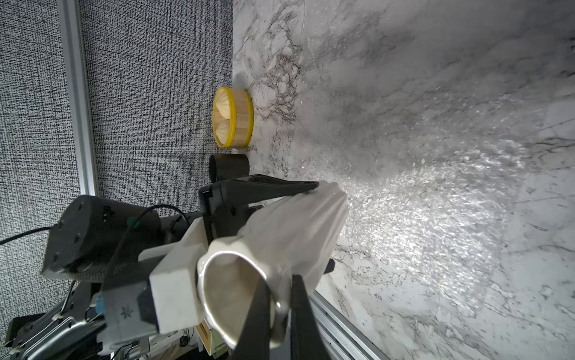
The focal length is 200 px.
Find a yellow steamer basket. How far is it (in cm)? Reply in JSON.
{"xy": [232, 122], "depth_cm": 53.5}
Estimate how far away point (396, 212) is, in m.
0.260
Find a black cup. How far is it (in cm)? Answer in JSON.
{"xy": [228, 165], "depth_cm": 56.8}
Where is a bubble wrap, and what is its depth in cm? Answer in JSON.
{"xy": [436, 203], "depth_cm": 22.4}
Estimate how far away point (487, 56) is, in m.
0.186
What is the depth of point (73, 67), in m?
0.497
